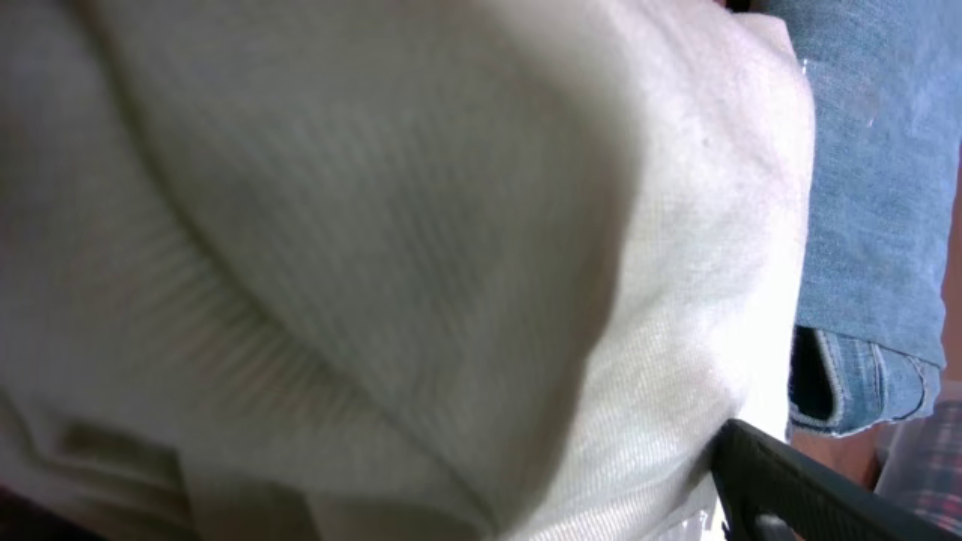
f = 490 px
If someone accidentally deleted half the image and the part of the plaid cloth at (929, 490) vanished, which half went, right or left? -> Right.
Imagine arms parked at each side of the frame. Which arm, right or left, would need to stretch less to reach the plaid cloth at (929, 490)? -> Right.
